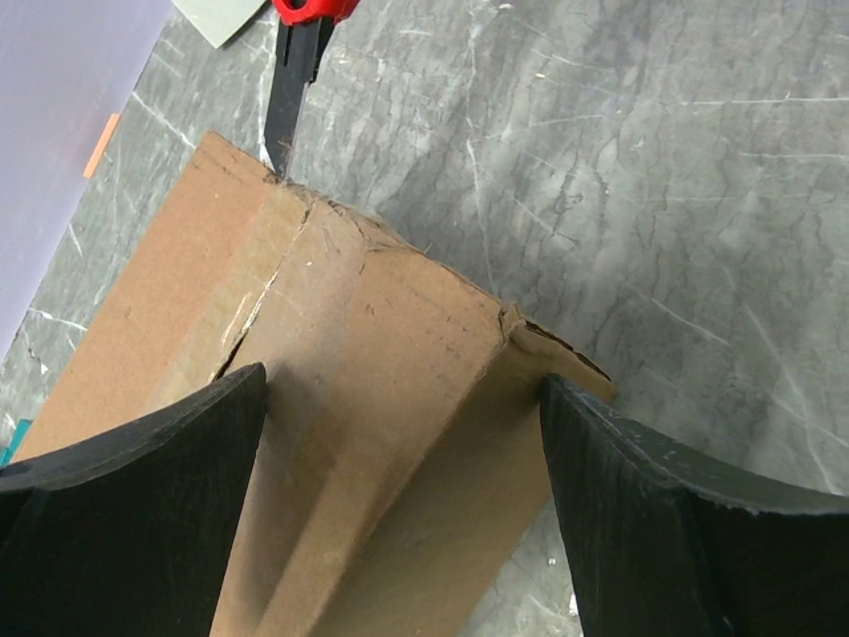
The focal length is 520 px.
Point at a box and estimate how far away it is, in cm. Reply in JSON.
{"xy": [399, 483], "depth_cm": 12.1}
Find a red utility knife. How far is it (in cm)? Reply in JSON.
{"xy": [308, 23], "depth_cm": 17.1}
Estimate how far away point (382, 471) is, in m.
0.12
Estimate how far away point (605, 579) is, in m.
0.10
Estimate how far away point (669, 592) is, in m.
0.07
